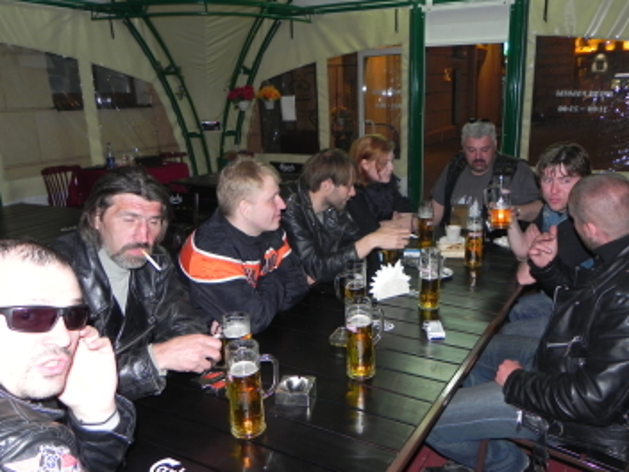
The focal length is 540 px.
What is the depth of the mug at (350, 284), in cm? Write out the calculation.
Opposite edges: (353, 261), (353, 303)
Physical size ≈ 13.4 cm
Size in pixels = 303 − 261 = 42 px
Distance = focal length × physical size / size in pixels = 540 × 13.4 / 42 = 172.3 cm
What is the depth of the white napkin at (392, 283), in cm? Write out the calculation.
Opposite edges: (369, 290), (409, 280)
Physical size ≈ 14.9 cm
Size in pixels = √((409 − 369)² + (290 − 280)²) = 41 px
Distance = focal length × physical size / size in pixels = 540 × 14.9 / 41 = 196.2 cm
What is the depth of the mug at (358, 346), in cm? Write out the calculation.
Opposite edges: (358, 303), (361, 381)
Physical size ≈ 20.3 cm
Size in pixels = √((361 − 358)² + (381 − 303)²) = 78 px
Distance = focal length × physical size / size in pixels = 540 × 20.3 / 78 = 140.5 cm
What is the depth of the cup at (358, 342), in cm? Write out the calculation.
Opposite edges: (359, 303), (361, 381)
Physical size ≈ 20.2 cm
Size in pixels = √((361 − 359)² + (381 − 303)²) = 78 px
Distance = focal length × physical size / size in pixels = 540 × 20.2 / 78 = 139.8 cm
